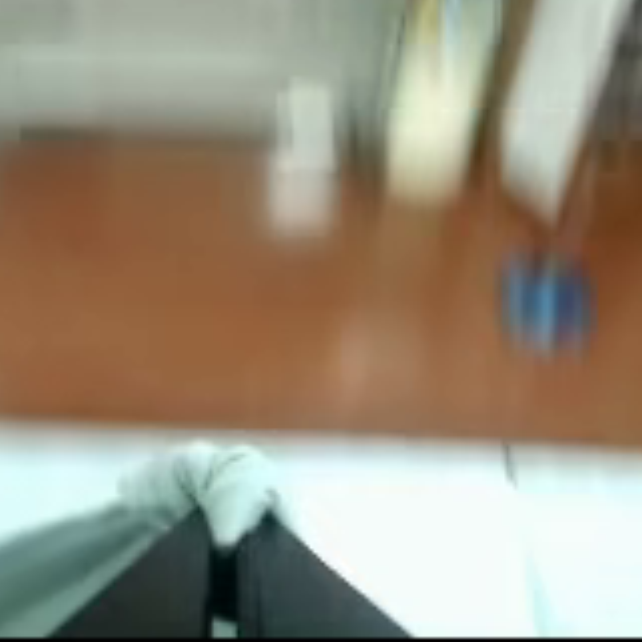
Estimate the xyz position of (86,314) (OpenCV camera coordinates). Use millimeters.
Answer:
(-253, -7, 976)

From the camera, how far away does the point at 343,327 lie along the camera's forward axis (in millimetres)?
1000

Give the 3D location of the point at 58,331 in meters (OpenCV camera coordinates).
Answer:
(-0.280, 0.010, 0.960)

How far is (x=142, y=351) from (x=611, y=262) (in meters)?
0.540

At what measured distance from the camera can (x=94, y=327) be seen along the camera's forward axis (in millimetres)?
968

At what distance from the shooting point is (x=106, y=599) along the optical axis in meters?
0.139

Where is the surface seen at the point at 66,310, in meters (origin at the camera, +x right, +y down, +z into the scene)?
(-0.276, -0.011, 0.978)

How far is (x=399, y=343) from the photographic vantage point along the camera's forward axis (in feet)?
3.263

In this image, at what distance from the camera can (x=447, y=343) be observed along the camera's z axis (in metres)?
1.001

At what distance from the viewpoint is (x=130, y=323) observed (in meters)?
0.975

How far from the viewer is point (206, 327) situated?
98.1cm

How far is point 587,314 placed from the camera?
104.2 centimetres

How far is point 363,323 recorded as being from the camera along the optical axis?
1.005 m
